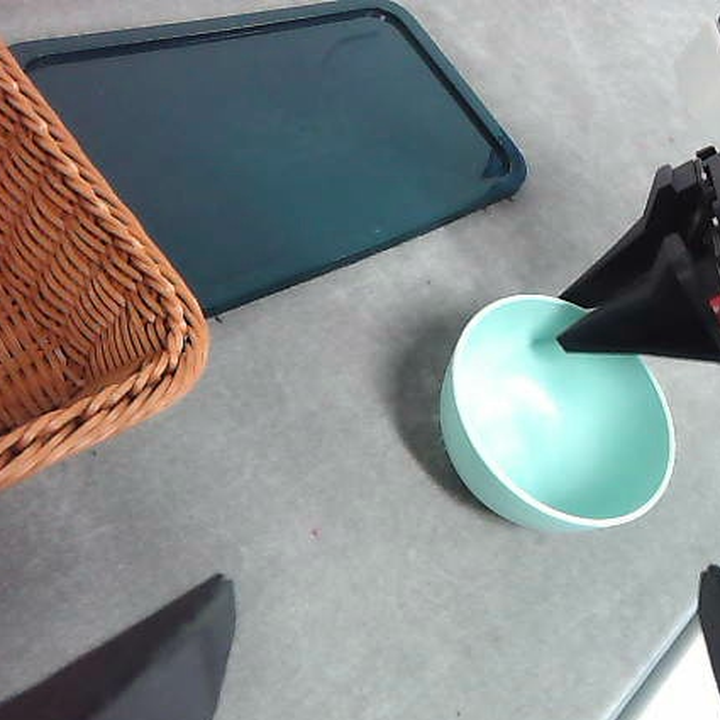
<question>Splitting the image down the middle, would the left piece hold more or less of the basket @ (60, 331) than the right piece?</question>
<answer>More.</answer>
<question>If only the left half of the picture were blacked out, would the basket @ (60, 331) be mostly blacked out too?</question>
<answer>Yes.</answer>
